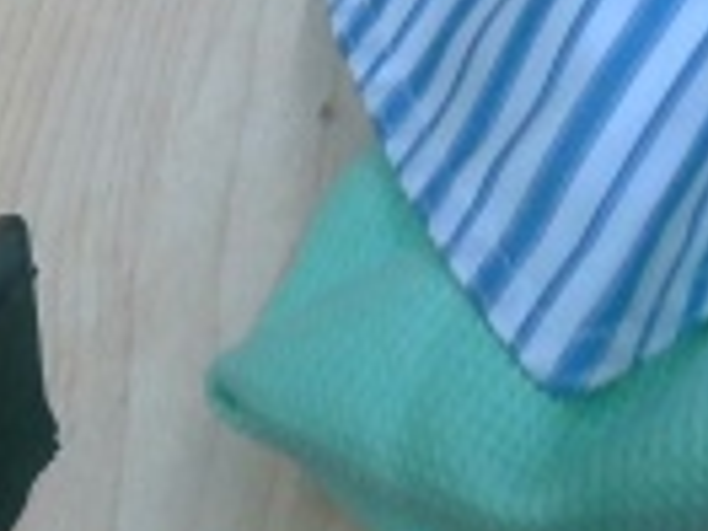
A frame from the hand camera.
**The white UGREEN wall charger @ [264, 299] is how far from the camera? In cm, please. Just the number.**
can't see any white UGREEN wall charger

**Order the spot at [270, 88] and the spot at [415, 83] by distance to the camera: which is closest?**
spot at [415, 83]

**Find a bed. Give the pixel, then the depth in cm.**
not in view

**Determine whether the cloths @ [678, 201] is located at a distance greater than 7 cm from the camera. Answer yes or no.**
yes

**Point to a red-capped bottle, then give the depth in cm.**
red-capped bottle not visible

